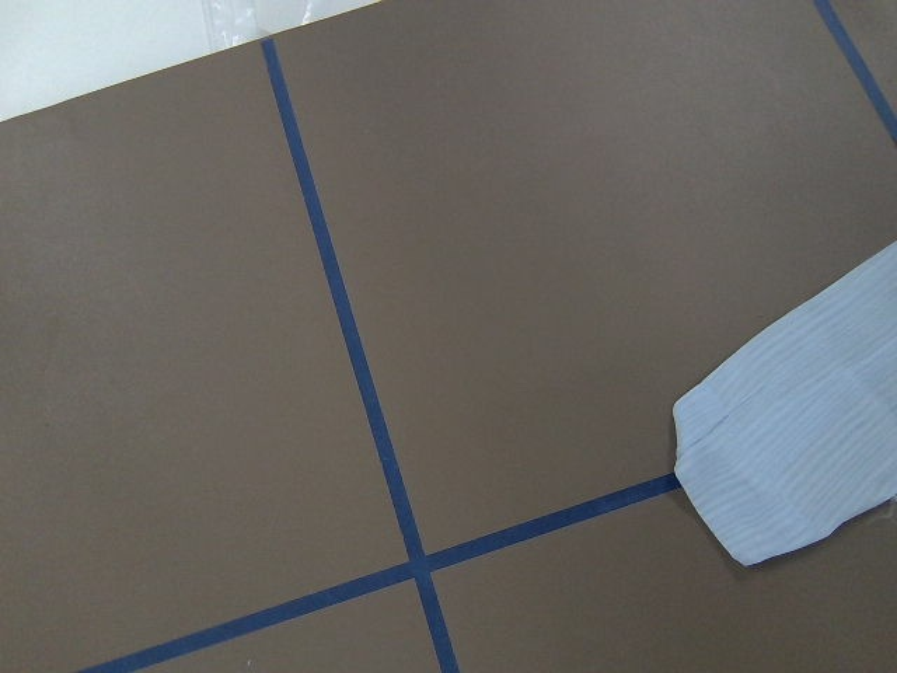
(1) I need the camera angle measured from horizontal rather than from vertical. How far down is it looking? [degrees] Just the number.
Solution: 75
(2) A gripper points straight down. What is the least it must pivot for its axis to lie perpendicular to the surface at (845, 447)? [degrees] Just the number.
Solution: 1
